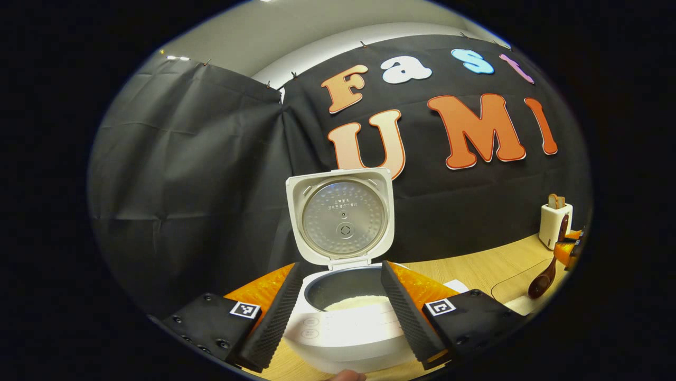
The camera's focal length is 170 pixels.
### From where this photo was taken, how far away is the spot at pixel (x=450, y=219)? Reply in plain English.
Its depth is about 50.9 centimetres.

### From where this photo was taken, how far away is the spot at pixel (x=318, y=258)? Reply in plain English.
Its depth is about 37.1 centimetres.

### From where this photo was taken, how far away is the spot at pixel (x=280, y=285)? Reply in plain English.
Its depth is about 10.1 centimetres.

